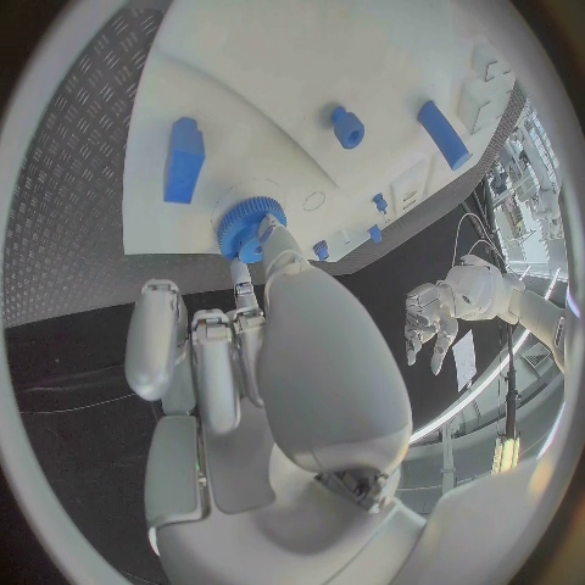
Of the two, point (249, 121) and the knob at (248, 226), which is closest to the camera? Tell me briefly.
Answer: The nearer to the camera, of point (249, 121) and the knob at (248, 226), is point (249, 121).
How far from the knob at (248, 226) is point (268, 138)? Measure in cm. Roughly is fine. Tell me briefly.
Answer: The real-world distance between point (268, 138) and the knob at (248, 226) is approximately 5 centimeters.
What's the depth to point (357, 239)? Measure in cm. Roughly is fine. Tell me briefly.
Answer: The estimated depth of point (357, 239) from the camera is 31 centimeters.
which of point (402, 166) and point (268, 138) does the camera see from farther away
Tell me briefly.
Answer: Of point (402, 166) and point (268, 138), the one with the larger depth is point (402, 166).
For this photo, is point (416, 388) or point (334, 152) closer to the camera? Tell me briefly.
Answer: For point (416, 388) versus point (334, 152), closer to the camera is point (334, 152).
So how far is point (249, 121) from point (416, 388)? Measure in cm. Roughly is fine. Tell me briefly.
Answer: The vector from point (249, 121) to point (416, 388) has a length of 127 centimeters.
